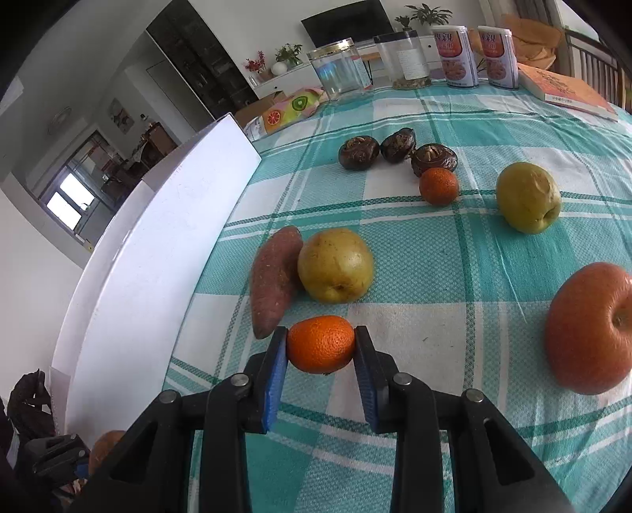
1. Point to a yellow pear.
[336, 265]
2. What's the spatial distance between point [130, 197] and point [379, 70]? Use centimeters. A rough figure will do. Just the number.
56
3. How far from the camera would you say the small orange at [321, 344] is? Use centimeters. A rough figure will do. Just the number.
11
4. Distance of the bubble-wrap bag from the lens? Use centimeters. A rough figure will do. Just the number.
not in this picture
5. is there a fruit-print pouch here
yes
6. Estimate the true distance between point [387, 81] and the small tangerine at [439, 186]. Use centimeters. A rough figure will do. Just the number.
37
